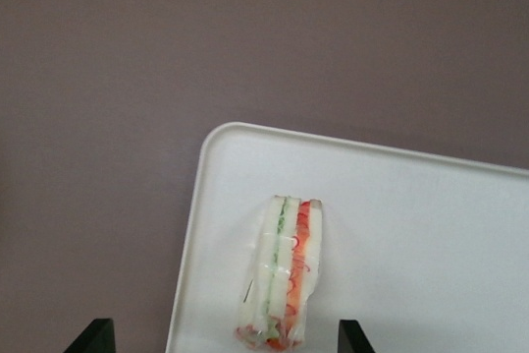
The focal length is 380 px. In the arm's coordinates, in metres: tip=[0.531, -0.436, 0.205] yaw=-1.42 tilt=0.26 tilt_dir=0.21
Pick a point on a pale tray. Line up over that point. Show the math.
Pale tray: at (432, 258)
Going straight down, the gripper lands at: (246, 278)
Gap right in the picture ≈ 0.178 m
Gap up in the picture ≈ 0.015 m
Picture right, in the arm's axes = (cos(yaw), sin(yaw)) = (cos(-1.42), sin(-1.42)) = (0.150, -0.989)
Picture up, in the arm's axes = (-sin(yaw), cos(yaw)) = (0.989, 0.150)
Move = gap right × picture right + gap up × picture up = 0.178 × (0.150, -0.989) + 0.015 × (0.989, 0.150) = (0.042, -0.174) m
New position = tip + move = (0.531, -0.436) + (0.042, -0.174) = (0.573, -0.610) m
Distance to move = √(0.042² + (-0.174)²) = 0.179 m
Lined up already (within 0.02 m)? 0.179 ≥ 0.02, so no
